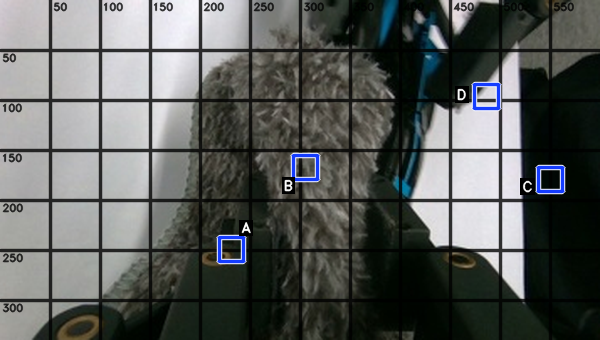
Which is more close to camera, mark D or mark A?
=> mark A
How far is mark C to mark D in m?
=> 0.139
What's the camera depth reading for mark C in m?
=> 0.298
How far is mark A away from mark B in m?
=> 0.024
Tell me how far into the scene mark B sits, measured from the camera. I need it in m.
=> 0.081
